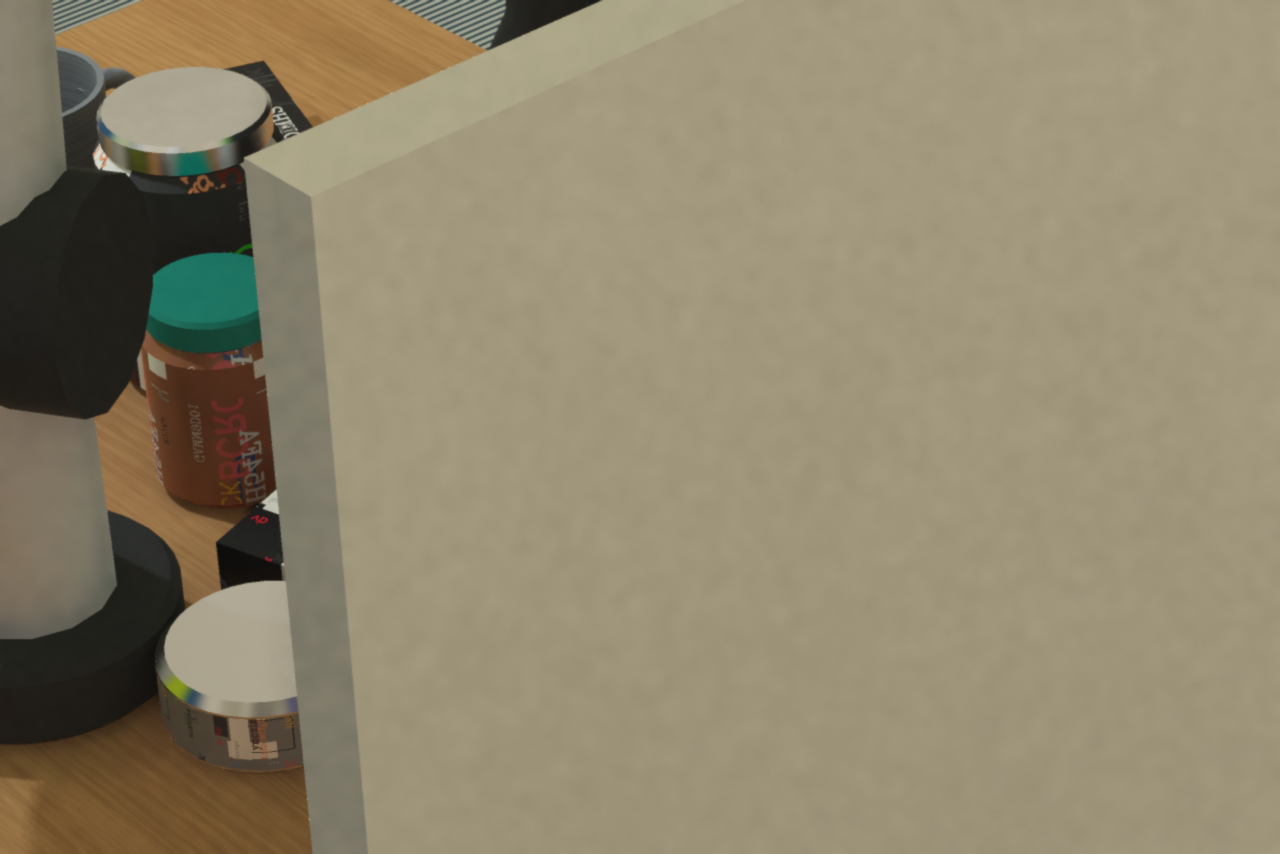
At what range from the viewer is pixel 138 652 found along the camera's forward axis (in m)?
1.333

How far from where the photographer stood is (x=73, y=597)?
1331 mm

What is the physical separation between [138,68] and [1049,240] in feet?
3.534

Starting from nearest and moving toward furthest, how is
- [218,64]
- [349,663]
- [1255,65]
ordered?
[349,663]
[1255,65]
[218,64]

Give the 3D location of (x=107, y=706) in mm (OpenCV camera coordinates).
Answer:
(-207, 109, 1332)

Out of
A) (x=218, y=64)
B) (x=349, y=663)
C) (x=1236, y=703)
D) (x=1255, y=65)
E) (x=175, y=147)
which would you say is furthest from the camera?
(x=218, y=64)

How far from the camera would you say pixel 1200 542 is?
35.11 inches

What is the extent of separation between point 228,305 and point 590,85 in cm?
77.7

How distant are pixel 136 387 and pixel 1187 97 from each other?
82.1cm

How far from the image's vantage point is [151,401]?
4.736 ft

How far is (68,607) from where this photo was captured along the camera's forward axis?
133.1cm

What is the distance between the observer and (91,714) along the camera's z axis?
1.330 meters

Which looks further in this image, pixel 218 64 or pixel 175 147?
pixel 218 64

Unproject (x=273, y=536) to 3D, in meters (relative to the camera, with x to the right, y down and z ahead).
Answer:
(-0.149, 0.044, 1.391)

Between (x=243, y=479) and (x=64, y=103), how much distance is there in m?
0.246

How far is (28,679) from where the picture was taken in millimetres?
1313

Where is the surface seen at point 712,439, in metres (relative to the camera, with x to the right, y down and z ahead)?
(0.015, 0.003, 0.730)

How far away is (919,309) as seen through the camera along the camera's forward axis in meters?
0.763

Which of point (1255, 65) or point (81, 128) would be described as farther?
point (81, 128)

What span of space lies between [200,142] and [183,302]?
0.078 m

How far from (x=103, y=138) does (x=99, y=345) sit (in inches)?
8.85

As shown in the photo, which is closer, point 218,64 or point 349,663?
point 349,663

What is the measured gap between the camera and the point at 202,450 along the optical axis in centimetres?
143.8
